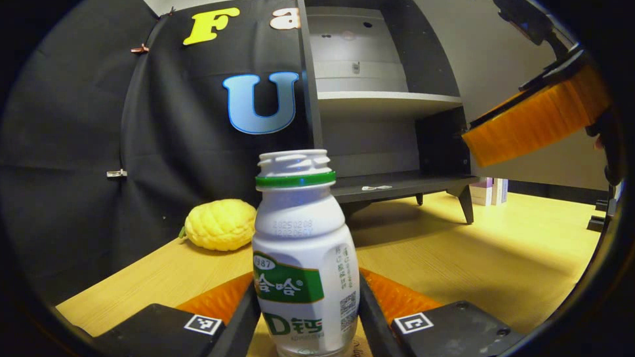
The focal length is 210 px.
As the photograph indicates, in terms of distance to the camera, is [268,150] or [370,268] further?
[268,150]

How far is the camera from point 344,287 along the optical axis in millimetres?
92

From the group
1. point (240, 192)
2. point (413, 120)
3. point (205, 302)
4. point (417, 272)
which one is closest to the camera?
point (205, 302)

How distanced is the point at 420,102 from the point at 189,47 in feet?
3.417

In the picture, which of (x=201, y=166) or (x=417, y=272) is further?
(x=201, y=166)

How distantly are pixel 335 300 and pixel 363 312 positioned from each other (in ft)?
0.082

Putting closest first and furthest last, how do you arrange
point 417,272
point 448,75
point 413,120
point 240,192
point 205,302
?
1. point 205,302
2. point 417,272
3. point 448,75
4. point 413,120
5. point 240,192

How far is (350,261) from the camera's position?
0.317ft

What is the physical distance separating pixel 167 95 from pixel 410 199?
3.689ft

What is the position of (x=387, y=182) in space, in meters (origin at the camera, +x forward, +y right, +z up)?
(0.469, 0.163, -0.011)

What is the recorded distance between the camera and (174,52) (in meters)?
0.668

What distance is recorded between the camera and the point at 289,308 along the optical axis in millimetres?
85

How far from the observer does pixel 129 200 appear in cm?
64.5

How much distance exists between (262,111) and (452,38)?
2.366 ft

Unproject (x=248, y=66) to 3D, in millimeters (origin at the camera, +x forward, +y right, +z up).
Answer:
(745, -292, 545)

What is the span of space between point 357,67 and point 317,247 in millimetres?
728

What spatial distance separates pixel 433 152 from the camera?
0.555m

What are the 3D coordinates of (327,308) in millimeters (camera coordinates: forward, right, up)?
(85, 6, -73)

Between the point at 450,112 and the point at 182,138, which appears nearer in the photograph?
the point at 450,112

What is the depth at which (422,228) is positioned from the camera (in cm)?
46.3

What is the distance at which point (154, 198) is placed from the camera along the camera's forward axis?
706mm

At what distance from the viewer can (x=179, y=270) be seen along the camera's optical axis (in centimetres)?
30.5

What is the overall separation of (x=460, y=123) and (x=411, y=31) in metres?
0.408
